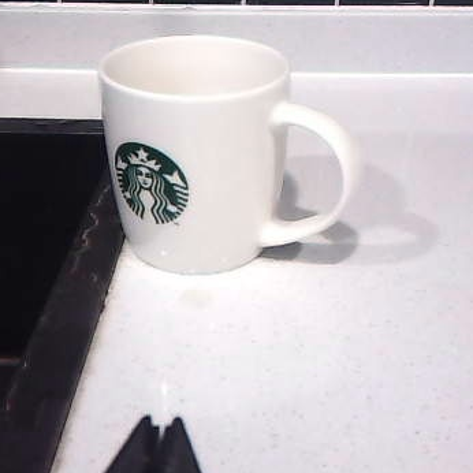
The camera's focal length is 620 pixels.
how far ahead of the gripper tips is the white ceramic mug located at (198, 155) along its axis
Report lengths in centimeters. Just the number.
17
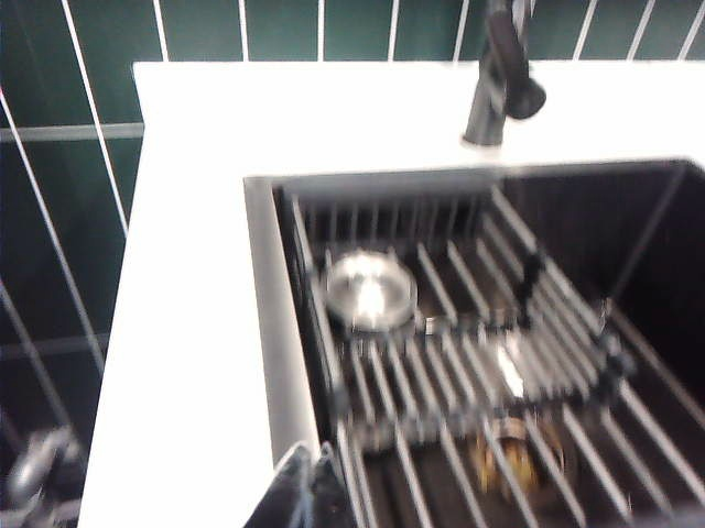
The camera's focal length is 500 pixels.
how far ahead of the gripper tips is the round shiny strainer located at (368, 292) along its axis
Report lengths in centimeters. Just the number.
30
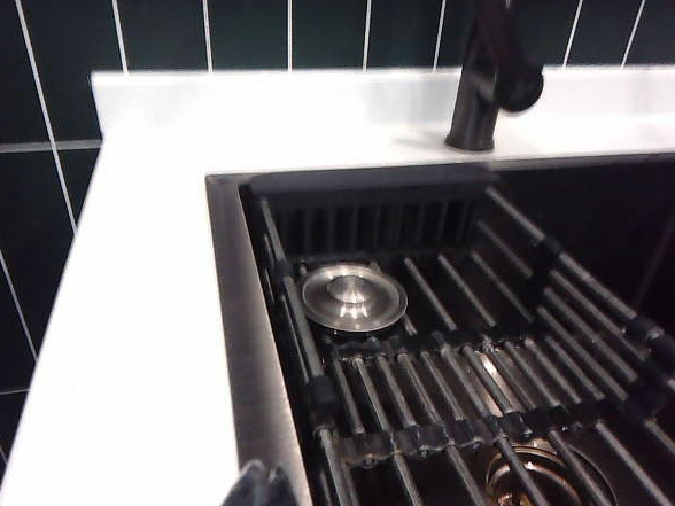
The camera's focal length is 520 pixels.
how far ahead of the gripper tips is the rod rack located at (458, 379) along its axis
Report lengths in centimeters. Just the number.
20
